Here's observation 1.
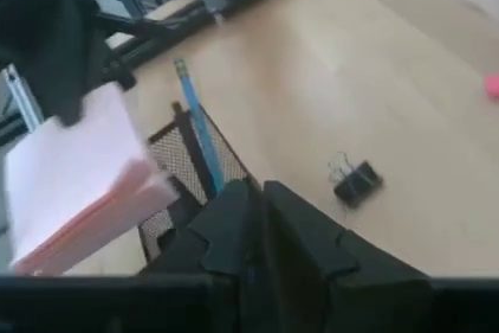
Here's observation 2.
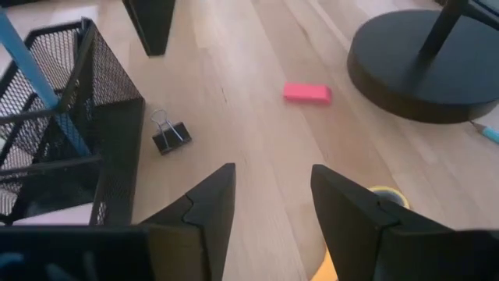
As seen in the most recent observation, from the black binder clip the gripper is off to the right.
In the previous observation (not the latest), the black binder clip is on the right.
